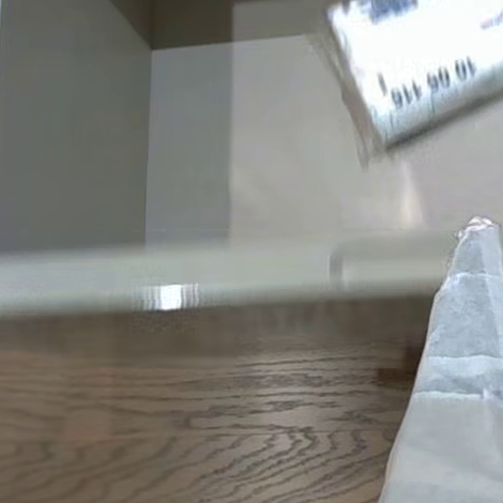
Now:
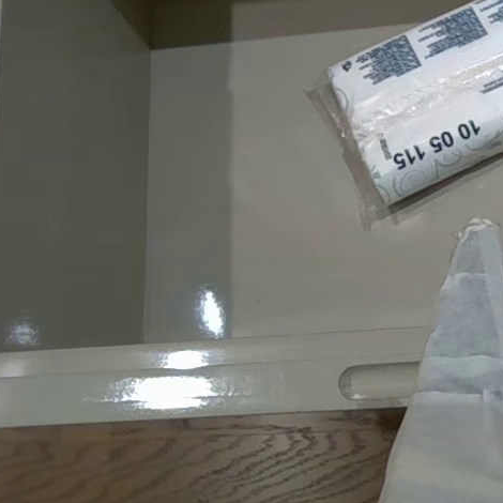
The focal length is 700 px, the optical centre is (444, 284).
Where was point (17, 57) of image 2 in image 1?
[19, 55]
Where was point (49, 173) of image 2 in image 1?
[51, 172]
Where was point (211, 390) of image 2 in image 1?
moved
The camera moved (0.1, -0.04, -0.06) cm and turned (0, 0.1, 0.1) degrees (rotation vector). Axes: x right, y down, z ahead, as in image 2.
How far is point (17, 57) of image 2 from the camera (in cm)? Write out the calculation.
Match in image 1: (19, 55)
Lens distortion: too large to triangulate
Depth: about 36.7 cm
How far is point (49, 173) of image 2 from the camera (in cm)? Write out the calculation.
Match in image 1: (51, 172)
Lens distortion: small
Corrected for the turn = (51, 172) rotated by (0, -0.1, -0.1) degrees = (49, 173)
Parallax in x = 49 - 49 = 0 px, too small to triangulate
Depth: about 38.8 cm
